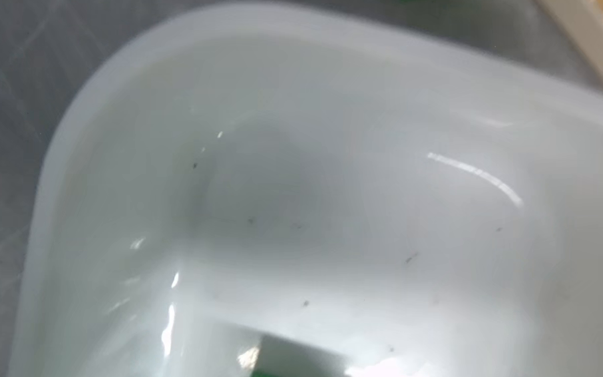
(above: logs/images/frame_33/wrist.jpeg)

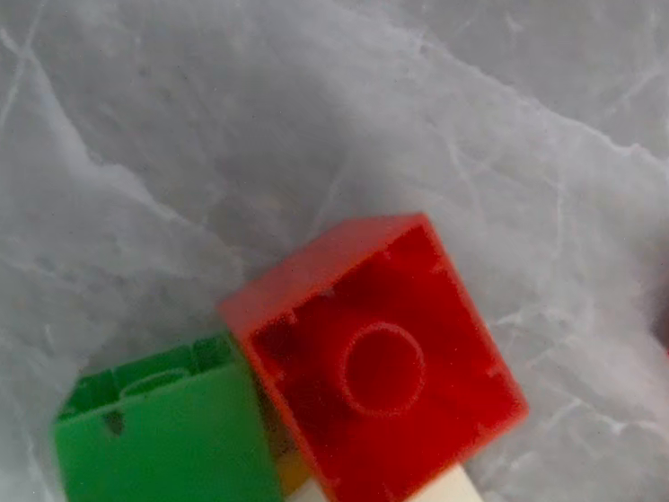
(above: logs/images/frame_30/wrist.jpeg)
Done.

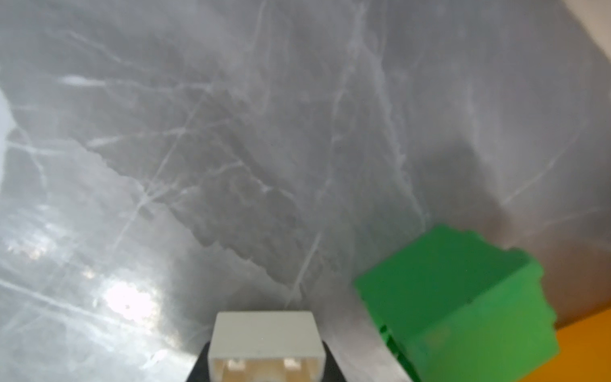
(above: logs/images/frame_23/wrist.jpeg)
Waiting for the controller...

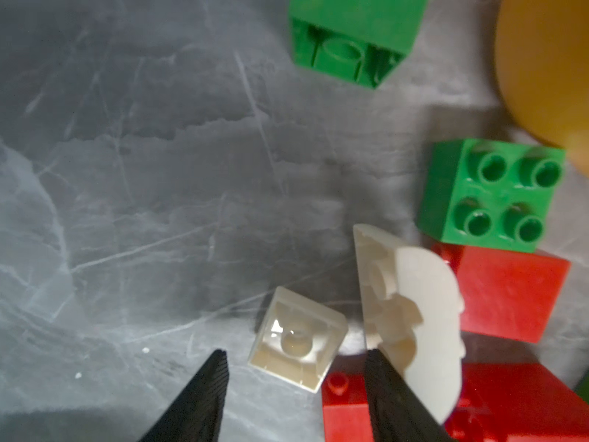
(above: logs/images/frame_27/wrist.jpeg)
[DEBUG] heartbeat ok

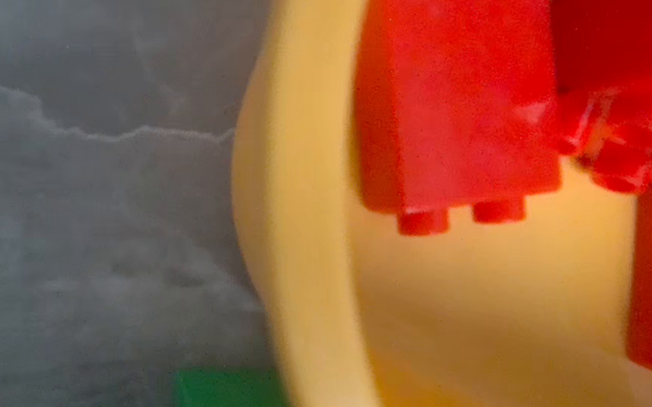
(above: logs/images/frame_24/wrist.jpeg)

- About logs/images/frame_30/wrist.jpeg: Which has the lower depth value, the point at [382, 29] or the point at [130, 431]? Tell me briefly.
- The point at [130, 431] sits closer.
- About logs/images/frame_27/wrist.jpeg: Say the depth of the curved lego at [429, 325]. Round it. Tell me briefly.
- Its depth is about 3 inches.
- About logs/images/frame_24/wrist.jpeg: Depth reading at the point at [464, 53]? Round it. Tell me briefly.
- The depth is 4 inches.
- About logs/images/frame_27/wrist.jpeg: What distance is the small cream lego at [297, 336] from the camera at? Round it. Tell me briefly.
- About 4 inches from the camera.
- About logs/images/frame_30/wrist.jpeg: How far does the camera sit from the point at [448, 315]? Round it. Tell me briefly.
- Approximately 4 inches.
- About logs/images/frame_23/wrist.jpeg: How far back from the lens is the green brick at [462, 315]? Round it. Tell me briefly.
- About 3 inches.
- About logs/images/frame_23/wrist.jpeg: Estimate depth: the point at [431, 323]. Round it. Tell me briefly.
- Roughly 3 inches from the viewpoint.
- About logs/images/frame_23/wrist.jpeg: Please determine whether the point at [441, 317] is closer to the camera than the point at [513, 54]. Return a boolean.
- true
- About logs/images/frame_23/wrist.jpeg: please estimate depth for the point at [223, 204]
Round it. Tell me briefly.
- 3 inches, roughly.
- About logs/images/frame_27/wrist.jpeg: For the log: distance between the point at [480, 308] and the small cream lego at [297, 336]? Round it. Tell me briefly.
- My estimate is 3 inches.
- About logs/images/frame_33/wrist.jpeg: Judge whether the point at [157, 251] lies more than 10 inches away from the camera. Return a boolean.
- false
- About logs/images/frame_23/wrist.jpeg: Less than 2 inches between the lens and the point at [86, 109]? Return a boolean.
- false
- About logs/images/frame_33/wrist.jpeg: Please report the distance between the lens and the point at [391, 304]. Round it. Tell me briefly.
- Depth: 6 inches.
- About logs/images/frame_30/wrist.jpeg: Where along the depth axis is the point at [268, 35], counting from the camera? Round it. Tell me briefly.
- Around 5 inches.
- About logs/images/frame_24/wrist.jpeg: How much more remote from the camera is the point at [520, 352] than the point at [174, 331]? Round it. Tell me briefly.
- Something like 1 inch.
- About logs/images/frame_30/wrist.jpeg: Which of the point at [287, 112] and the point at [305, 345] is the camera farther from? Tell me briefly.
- The point at [287, 112], by depth.
